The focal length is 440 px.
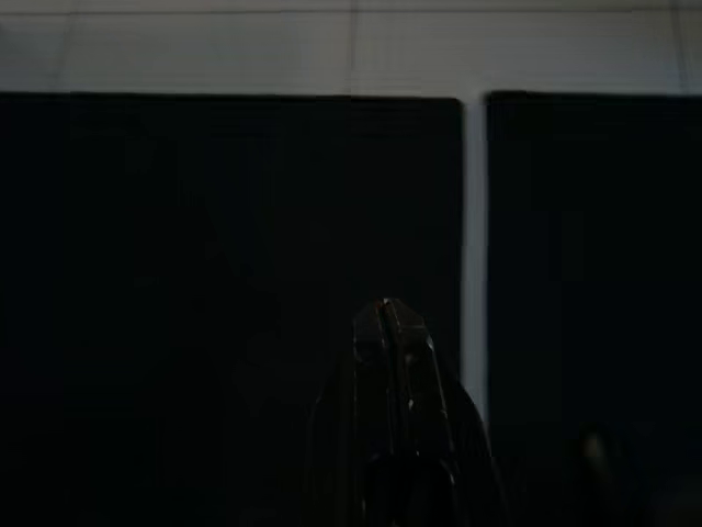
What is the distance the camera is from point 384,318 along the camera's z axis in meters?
0.093

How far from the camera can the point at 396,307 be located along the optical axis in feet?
0.315

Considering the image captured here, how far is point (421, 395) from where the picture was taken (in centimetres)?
7.5

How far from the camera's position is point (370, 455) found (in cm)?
6.6

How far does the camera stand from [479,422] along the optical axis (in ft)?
0.250

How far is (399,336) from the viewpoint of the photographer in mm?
87

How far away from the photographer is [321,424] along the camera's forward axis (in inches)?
2.89

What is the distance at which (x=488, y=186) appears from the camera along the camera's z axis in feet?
1.557

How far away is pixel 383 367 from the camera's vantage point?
3.13 inches
